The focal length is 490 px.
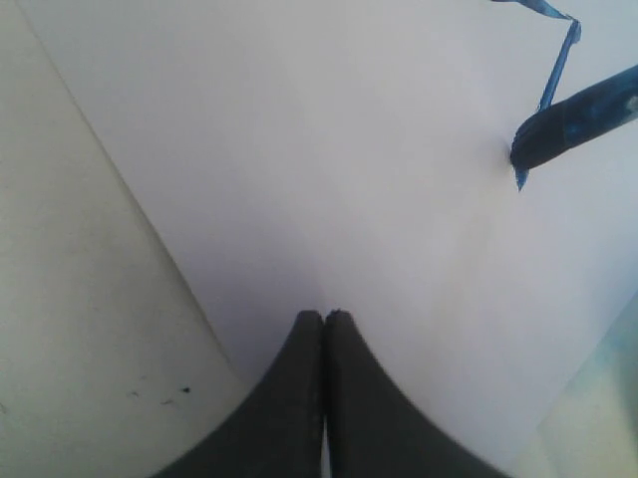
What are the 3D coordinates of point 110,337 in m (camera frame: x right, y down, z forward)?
(-0.047, 0.027, 0.112)

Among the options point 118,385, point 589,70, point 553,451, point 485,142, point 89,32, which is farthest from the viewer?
point 589,70

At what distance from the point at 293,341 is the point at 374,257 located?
0.057 m

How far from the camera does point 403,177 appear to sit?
0.166 m

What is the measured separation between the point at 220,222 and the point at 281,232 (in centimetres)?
1.8

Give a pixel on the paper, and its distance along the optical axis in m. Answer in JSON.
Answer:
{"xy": [329, 150], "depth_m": 0.156}

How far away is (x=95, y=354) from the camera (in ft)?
0.358

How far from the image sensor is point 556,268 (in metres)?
0.184

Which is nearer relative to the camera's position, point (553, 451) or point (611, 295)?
point (553, 451)

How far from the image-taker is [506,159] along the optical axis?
19.3 cm

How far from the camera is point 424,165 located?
0.172m

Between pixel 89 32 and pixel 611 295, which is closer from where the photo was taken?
pixel 89 32

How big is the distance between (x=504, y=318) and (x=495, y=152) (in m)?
0.065

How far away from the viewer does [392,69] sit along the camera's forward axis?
181 mm

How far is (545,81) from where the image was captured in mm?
221

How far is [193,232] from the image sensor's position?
0.128 m

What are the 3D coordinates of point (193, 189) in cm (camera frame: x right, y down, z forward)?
(-3.3, -0.7, 13.2)

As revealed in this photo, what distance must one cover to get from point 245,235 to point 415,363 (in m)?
0.062
